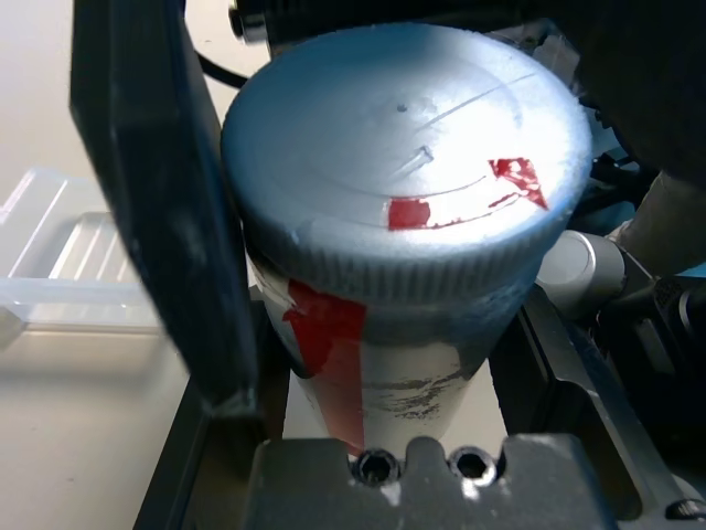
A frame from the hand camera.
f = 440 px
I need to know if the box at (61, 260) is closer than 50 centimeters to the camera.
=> yep
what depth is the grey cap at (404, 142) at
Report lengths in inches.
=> 2.8 inches
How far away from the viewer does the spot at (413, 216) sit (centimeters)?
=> 6.2 centimeters
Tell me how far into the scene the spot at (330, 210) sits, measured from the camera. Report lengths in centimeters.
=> 6.3 centimeters
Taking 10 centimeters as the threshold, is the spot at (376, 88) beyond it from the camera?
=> nope
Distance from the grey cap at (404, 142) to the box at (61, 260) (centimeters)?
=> 27.5 centimeters
